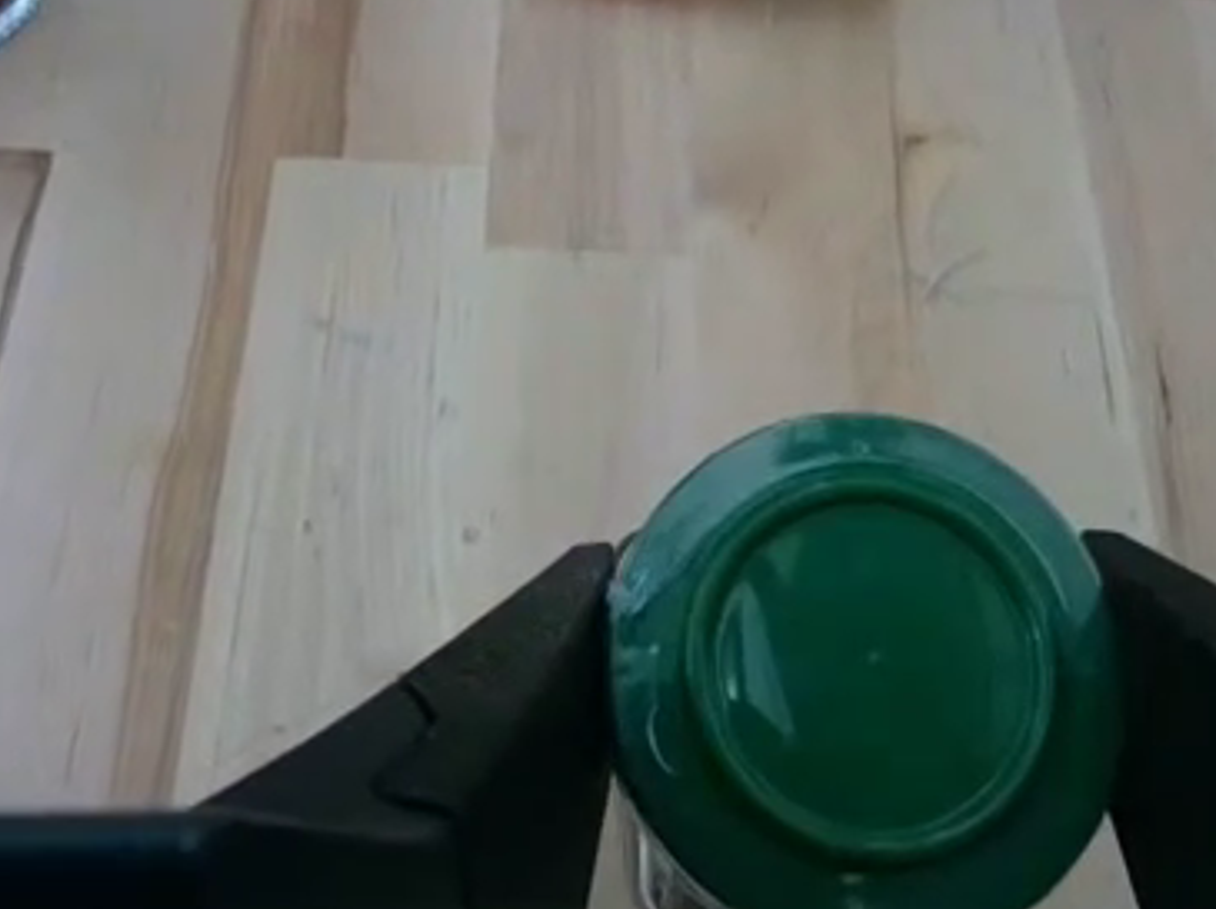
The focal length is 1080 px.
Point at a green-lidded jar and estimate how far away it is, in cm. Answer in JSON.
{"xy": [867, 707], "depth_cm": 8.6}
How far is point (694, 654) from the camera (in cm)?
8.7
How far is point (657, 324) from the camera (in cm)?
21.7
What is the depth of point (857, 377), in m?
0.217
